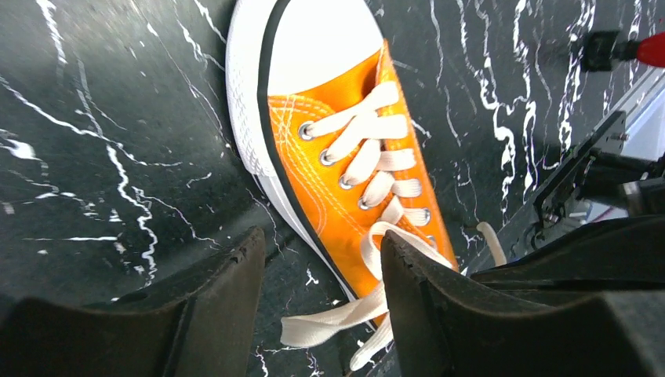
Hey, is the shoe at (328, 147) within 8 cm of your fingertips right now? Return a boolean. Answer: True
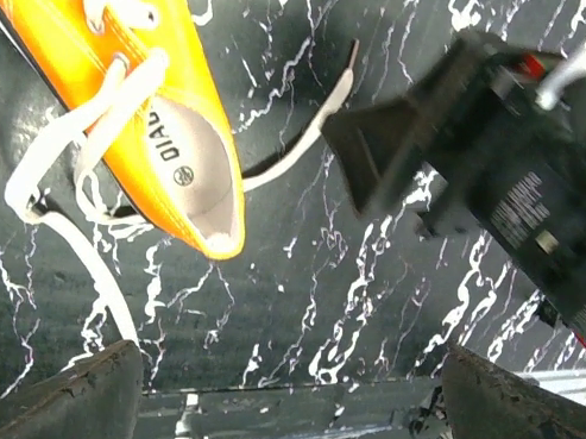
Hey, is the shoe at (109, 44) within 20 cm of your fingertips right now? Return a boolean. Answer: True
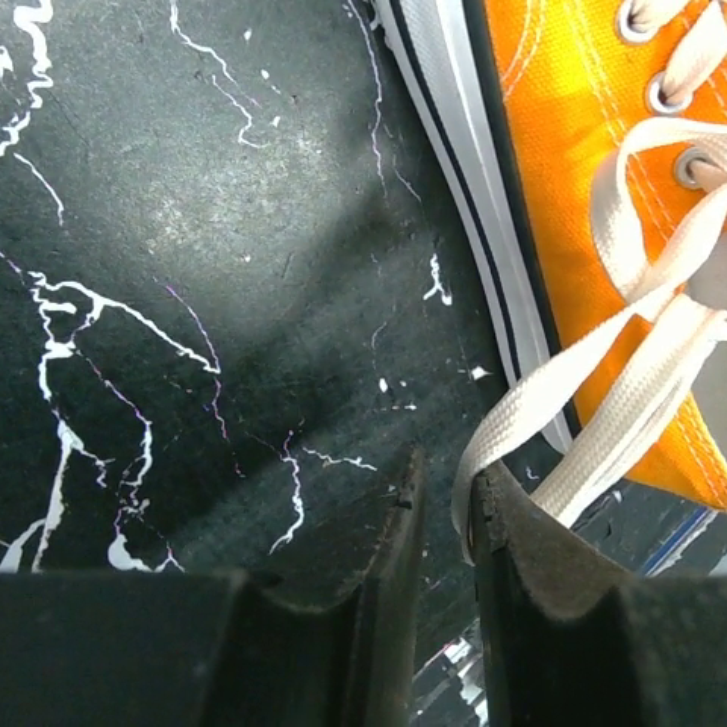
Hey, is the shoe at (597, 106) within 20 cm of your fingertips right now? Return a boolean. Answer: True
